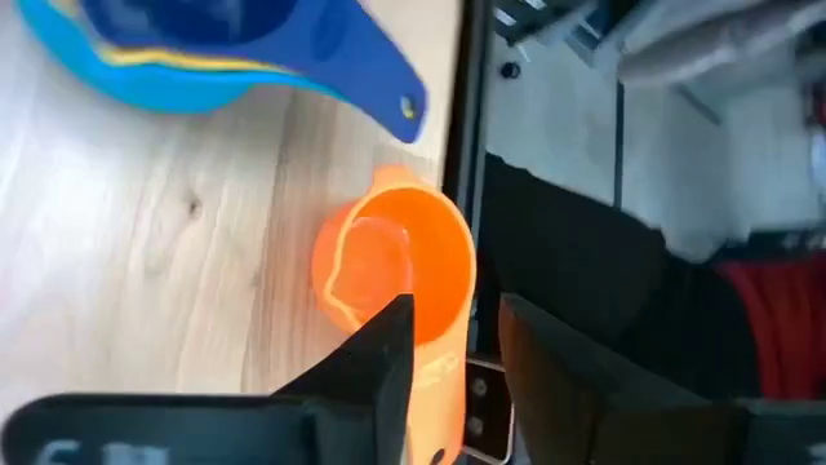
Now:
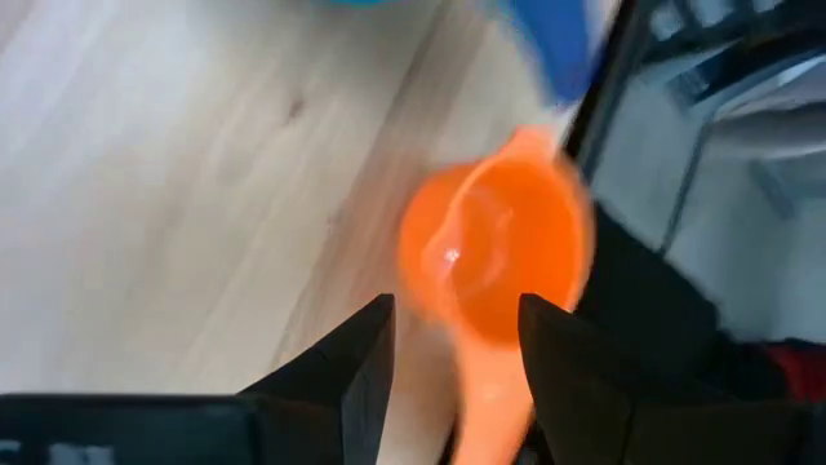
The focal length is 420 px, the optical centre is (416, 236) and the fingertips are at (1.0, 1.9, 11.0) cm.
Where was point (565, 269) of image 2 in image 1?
[464, 261]
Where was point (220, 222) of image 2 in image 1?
[156, 316]
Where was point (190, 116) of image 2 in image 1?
[104, 241]
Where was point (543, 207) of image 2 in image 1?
[430, 217]
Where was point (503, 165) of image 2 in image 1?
[382, 196]
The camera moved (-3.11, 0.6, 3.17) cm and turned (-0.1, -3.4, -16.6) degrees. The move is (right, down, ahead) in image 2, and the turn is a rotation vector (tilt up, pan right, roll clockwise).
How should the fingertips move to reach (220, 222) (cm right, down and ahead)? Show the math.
In image 1: (156, 316)
Lens distortion: small
With the camera's turn undone = (156, 316) rotated by (0.1, 3.4, 16.6) degrees = (178, 241)
Disparity in x = 178 - 220 = -42 px
Pixels from centre = 178 - 416 = -238 px
Depth = (focal length * move right - pixels from centre * move ahead) / disparity = (420 * (-3.11) - (-238) * 3.17) / (-42) = (-1306.2 - (-754.46)) / (-42) = -551.74 / (-42) = 13.1 cm
Right of the camera = (x - centre x) * depth / focal length = (220 - 416) * 13.1 / 420 = -6.1 cm
Down from the camera = (y - centre y) * depth / focal length = (222 - 236) * 13.1 / 420 = -0.4 cm
Offset = (right, down, depth) - fingertips = (-6.1, -0.4, 13.1) - (1.0, 1.9, 11.0) = (-7.1, -2.3, 2.1) cm
Would the fingertips close on that exact spot? no
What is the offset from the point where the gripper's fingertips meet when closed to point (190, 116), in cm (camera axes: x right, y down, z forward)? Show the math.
In image 1: (104, 241)
Lens distortion: small
With the camera's turn undone = (104, 241) rotated by (0.1, 3.4, 16.6) degrees = (152, 158)
Disparity in y = 158 - 116 = 42 px
Pixels from centre = 158 - 236 = -78 px
Depth = (focal length * move down - pixels from centre * move ahead) / disparity = (420 * 0.6 - (-78) * 3.17) / 42 = (252 - (-247.26)) / 42 = 499.26 / 42 = 11.9 cm
Right of the camera = (x - centre x) * depth / focal length = (190 - 416) * 11.9 / 420 = -6.4 cm
Down from the camera = (y - centre y) * depth / focal length = (116 - 236) * 11.9 / 420 = -3.4 cm
Offset = (right, down, depth) - fingertips = (-6.4, -3.4, 11.9) - (1.0, 1.9, 11.0) = (-7.4, -5.3, 0.9) cm
Would the fingertips close on that exact spot? no
